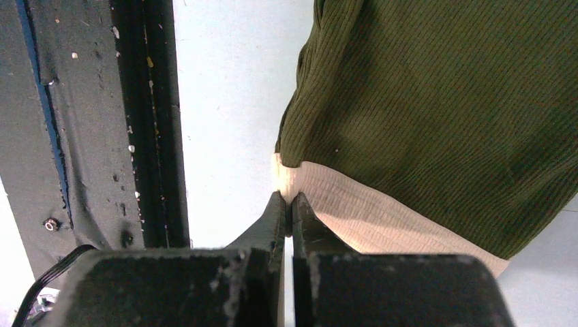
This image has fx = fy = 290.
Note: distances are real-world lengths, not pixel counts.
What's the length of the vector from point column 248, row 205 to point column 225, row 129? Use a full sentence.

Measured in 3D, the distance from point column 248, row 205 to point column 225, row 129 is 0.048 m.

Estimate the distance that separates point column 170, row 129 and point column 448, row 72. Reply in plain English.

Straight-line distance, point column 170, row 129 to point column 448, row 72: 0.152 m.

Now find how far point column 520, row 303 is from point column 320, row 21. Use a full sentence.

The actual distance between point column 320, row 21 and point column 520, row 303 is close to 0.179 m.

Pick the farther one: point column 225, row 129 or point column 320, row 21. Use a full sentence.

Between point column 225, row 129 and point column 320, row 21, the greater distance from the camera belongs to point column 225, row 129.

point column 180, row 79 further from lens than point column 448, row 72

Yes

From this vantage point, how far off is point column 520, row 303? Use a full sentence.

Point column 520, row 303 lies at roughly 0.157 m from the camera.

